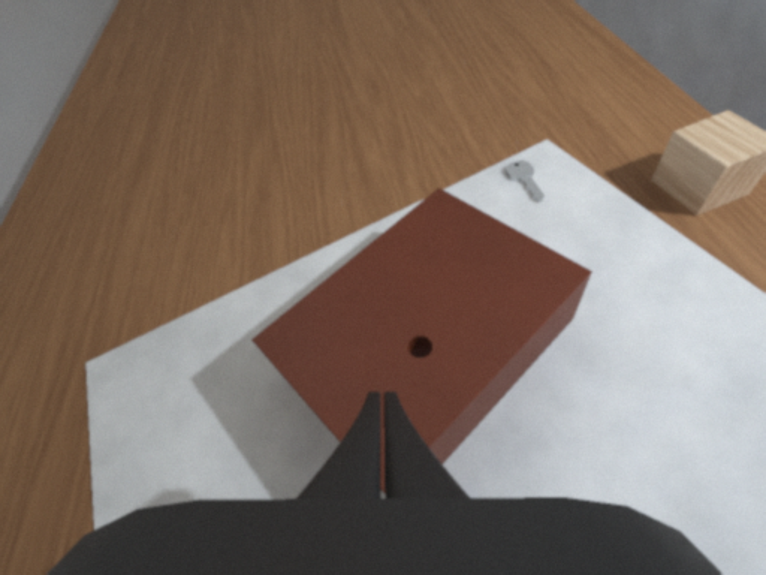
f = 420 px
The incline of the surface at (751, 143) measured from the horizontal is 0 deg.
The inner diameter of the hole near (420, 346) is 0.5 inches.
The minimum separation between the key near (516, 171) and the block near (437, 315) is 2.8 inches.
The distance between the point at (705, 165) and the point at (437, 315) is 8.1 inches.
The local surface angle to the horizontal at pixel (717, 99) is 90 deg.
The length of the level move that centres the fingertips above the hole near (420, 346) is 1.9 inches.
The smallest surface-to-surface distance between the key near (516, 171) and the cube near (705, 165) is 3.1 inches.
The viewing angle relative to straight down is 37 deg.
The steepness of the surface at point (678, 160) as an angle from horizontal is 90 deg.
